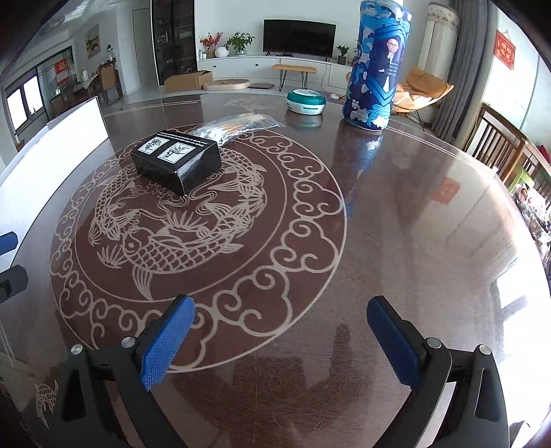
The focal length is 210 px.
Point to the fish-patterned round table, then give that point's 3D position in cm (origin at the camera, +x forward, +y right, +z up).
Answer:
[396,241], at (17.3, 10.7, -0.4)

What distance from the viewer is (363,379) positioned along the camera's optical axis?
0.106 m

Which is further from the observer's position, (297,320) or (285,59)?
(285,59)

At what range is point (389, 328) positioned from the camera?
0.084 m

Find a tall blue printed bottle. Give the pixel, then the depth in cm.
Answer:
(374, 69), 22.3 cm

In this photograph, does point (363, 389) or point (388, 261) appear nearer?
point (363, 389)

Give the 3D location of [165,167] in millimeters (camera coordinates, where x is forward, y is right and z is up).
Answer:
(172, -107, 65)

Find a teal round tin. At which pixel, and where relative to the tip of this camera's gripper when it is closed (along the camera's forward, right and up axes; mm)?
(307, 101), offset (181, 47, 270)

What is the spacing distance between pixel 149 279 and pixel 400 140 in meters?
0.418

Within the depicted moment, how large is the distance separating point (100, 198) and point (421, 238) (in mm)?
370

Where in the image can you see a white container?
[69, 138]

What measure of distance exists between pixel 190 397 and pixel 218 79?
3.218 metres

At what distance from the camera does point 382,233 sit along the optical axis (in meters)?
0.178

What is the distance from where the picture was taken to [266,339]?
12.3 cm

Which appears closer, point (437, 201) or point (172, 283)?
point (172, 283)

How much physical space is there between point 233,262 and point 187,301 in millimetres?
55

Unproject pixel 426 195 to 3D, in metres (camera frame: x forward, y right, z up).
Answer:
(0.218, 0.186, 0.052)

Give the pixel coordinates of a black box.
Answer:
(176, 162)

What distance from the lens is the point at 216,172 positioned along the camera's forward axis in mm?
218

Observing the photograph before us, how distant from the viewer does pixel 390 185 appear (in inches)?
8.76

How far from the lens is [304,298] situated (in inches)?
5.53

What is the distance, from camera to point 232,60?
2.001 meters
